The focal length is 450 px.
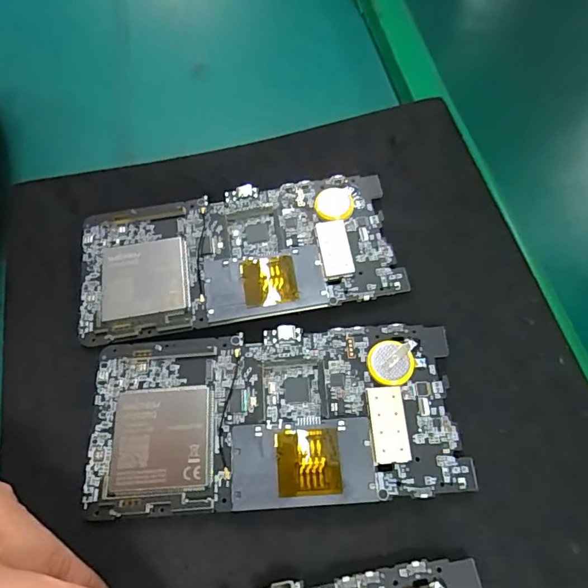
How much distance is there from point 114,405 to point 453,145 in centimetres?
21.2

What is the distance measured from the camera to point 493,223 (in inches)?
8.55

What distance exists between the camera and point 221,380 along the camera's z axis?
0.650 feet

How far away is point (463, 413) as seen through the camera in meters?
0.188

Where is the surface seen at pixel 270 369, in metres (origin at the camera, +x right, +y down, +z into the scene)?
(-0.010, 0.033, 0.198)

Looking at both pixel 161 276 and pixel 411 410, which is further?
pixel 161 276

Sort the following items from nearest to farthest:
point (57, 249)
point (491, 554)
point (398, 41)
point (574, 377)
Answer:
1. point (491, 554)
2. point (574, 377)
3. point (57, 249)
4. point (398, 41)

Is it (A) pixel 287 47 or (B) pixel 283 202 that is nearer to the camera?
(B) pixel 283 202

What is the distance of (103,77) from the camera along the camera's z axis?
2.732ft

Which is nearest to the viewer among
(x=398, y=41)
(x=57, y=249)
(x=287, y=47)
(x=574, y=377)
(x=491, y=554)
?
(x=491, y=554)

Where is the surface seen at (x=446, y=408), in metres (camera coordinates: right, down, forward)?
(0.064, 0.048, 0.187)

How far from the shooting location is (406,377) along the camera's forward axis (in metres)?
0.193

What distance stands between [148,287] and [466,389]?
0.500ft

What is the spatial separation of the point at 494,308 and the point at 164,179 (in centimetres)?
18.6

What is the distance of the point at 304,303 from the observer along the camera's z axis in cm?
20.8

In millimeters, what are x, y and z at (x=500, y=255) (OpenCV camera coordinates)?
(98, -18, 211)

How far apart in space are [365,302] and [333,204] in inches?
2.17

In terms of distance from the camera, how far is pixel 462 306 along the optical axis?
20.4 cm

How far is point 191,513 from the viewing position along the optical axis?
180mm

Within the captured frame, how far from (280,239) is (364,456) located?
0.110 m

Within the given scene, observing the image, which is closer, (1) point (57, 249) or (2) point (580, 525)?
(2) point (580, 525)

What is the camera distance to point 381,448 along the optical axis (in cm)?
18.0

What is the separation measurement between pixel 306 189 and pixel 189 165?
0.071 metres
